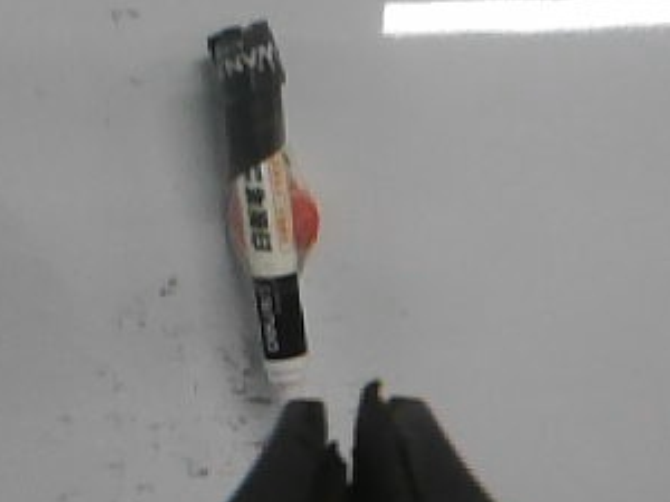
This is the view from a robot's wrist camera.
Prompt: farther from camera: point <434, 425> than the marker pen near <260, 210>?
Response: No

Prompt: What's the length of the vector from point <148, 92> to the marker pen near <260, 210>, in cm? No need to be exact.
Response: 6 cm

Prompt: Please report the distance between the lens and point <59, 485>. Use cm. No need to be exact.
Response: 38 cm

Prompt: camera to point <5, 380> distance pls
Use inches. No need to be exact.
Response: 15 in

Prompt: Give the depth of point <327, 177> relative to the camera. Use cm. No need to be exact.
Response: 36 cm

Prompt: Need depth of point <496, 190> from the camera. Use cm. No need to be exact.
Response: 36 cm

